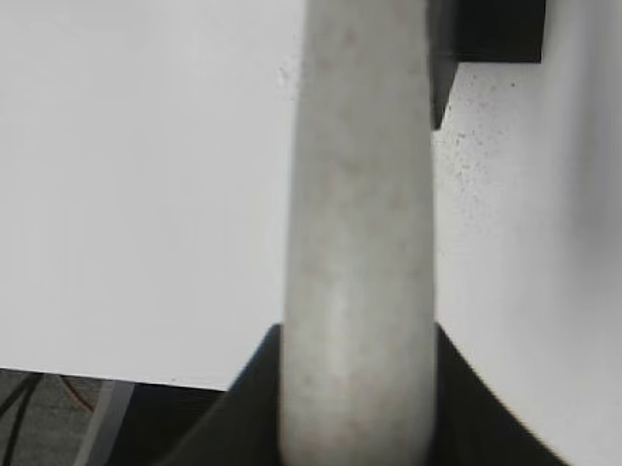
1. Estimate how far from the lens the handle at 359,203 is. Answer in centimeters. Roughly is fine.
Estimated at 8 centimeters.
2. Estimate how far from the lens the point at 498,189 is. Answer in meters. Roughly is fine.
Approximately 0.27 meters.
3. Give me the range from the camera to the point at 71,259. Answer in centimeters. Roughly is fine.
The point at 71,259 sits about 34 centimeters away.
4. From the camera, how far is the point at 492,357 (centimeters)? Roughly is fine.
Maybe 31 centimeters.
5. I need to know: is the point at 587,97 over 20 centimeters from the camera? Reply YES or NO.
YES.
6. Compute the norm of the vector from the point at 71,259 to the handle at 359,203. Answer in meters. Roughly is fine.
~0.28 meters
